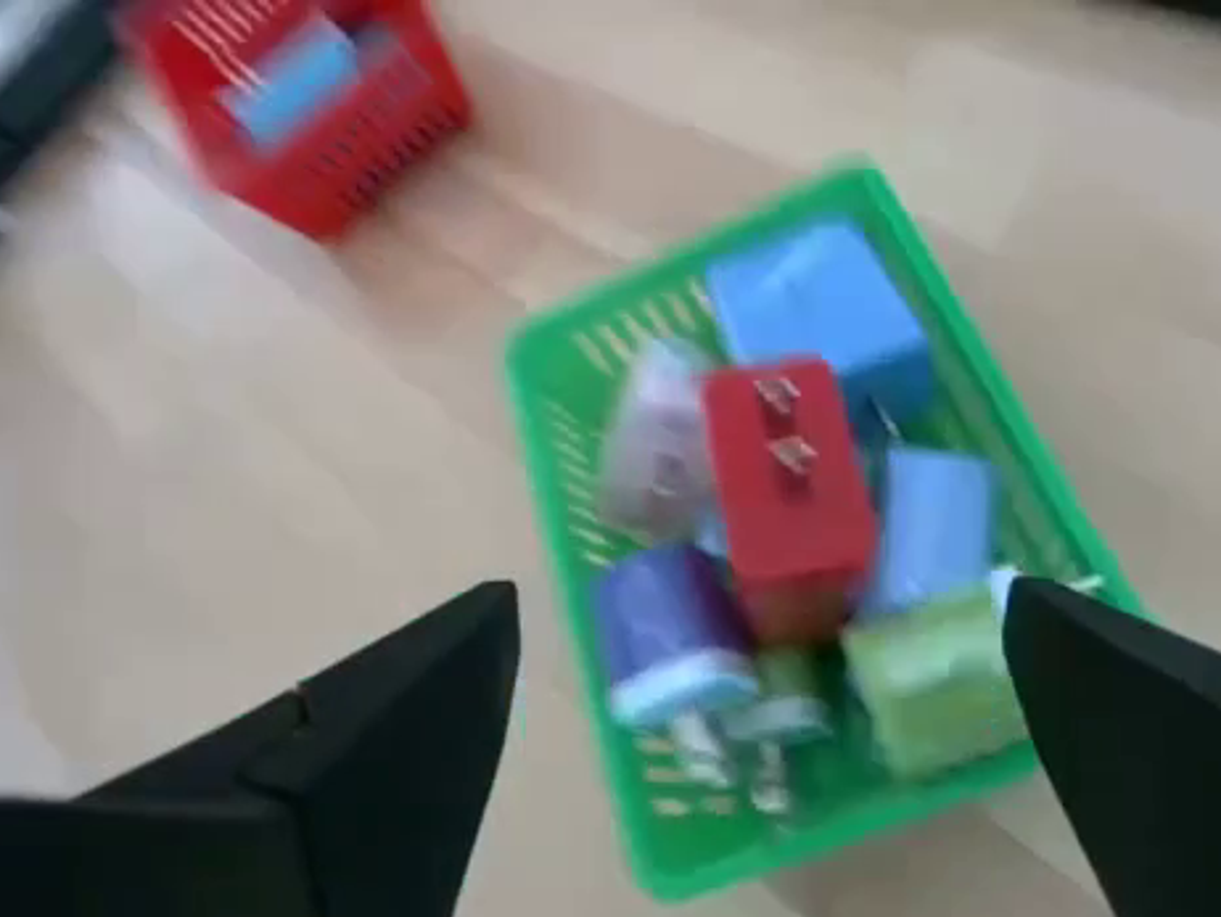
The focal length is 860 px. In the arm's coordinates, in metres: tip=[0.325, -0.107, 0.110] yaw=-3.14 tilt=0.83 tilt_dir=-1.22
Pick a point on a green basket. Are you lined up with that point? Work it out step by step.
Green basket: at (704, 844)
Where the gripper would land, going straight down: (855, 685)
Offset right in the image ≈ -0.037 m
Offset up in the image ≈ -0.028 m
Image right, in the arm's axes = (cos(yaw), sin(yaw)) = (cos(-3.14), sin(-3.14)) = (-1.000, -0.002)
Image up, in the arm's axes = (-sin(yaw), cos(yaw)) = (0.002, -1.000)
Move = offset right × image right + offset up × image up = -0.037 × (-1.000, -0.002) + (-0.028) × (0.002, -1.000) = (0.037, 0.028) m
Target = tip + move = (0.325, -0.107) + (0.037, 0.028) = (0.362, -0.079) m
Length of the move = √(0.037² + 0.028²) = 0.046 m
Lined up (within 0.02 m)? 0.046 ≥ 0.02, so no
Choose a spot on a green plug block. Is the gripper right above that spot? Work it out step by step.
Green plug block: at (926, 659)
Where the gripper would land, going straight down: (855, 685)
Offset right in the image ≈ 0.013 m
Offset up in the image ≈ 0.004 m
Image right, in the arm's axes = (cos(yaw), sin(yaw)) = (cos(-3.14), sin(-3.14)) = (-1.000, -0.002)
Image up, in the arm's axes = (-sin(yaw), cos(yaw)) = (0.002, -1.000)
Move = offset right × image right + offset up × image up = 0.013 × (-1.000, -0.002) + 0.004 × (0.002, -1.000) = (-0.013, -0.004) m
Target = tip + move = (0.325, -0.107) + (-0.013, -0.004) = (0.312, -0.111) m
Length of the move = √((-0.013)² + (-0.004)²) = 0.014 m
Lined up (within 0.02 m)? 0.014 < 0.02, so yes
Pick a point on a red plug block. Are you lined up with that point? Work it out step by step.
Red plug block: at (796, 513)
Where the gripper would land, going straight down: (855, 685)
Offset right in the image ≈ -0.007 m
Offset up in the image ≈ 0.030 m
Image right, in the arm's axes = (cos(yaw), sin(yaw)) = (cos(-3.14), sin(-3.14)) = (-1.000, -0.002)
Image up, in the arm's axes = (-sin(yaw), cos(yaw)) = (0.002, -1.000)
Move = offset right × image right + offset up × image up = -0.007 × (-1.000, -0.002) + 0.030 × (0.002, -1.000) = (0.007, -0.030) m
Target = tip + move = (0.325, -0.107) + (0.007, -0.030) = (0.332, -0.137) m
Length of the move = √(0.007² + (-0.030)²) = 0.031 m
Lined up (within 0.02 m)? 0.031 ≥ 0.02, so no
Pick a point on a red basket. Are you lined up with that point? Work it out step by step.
Red basket: at (310, 181)
Where the gripper would land, going straight down: (855, 685)
Offset right in the image ≈ -0.209 m
Offset up in the image ≈ 0.213 m
Image right, in the arm's axes = (cos(yaw), sin(yaw)) = (cos(-3.14), sin(-3.14)) = (-1.000, -0.002)
Image up, in the arm's axes = (-sin(yaw), cos(yaw)) = (0.002, -1.000)
Move = offset right × image right + offset up × image up = -0.209 × (-1.000, -0.002) + 0.213 × (0.002, -1.000) = (0.209, -0.213) m
Target = tip + move = (0.325, -0.107) + (0.209, -0.213) = (0.534, -0.320) m
Length of the move = √(0.209² + (-0.213)²) = 0.298 m
Lined up (within 0.02 m)? 0.298 ≥ 0.02, so no
